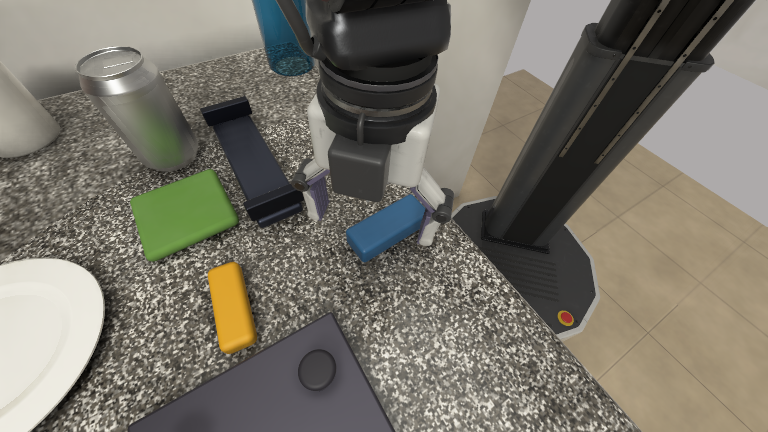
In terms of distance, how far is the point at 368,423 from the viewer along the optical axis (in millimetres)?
227

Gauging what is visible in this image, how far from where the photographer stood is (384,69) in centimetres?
14.4

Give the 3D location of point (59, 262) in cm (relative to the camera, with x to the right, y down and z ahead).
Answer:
(-30.3, 4.3, 29.4)

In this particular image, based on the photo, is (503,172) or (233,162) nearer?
(233,162)

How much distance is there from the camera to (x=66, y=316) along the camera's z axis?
0.878 feet

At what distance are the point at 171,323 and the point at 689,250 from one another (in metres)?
1.972

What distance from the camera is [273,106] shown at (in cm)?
45.9

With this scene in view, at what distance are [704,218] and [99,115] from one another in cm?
228.0

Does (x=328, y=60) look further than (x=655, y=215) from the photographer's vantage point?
No

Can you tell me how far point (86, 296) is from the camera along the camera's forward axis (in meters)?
0.276

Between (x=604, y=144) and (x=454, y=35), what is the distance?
45.8 centimetres

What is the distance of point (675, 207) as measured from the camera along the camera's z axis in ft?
5.224

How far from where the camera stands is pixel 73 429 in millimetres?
229

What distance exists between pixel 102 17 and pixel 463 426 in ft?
2.219

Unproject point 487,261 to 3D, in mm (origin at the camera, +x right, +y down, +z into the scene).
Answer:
(107, 47, 326)

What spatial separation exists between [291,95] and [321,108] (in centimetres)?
34.3

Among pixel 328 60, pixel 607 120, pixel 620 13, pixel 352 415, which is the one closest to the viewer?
pixel 328 60

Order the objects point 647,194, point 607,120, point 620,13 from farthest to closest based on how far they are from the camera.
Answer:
1. point 647,194
2. point 607,120
3. point 620,13

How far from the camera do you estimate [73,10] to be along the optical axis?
43.1 centimetres

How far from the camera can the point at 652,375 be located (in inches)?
44.31

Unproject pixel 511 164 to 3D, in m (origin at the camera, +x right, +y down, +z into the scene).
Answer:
(0.699, -0.282, 1.725)

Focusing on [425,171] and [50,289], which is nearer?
[425,171]

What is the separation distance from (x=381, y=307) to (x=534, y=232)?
0.906 metres
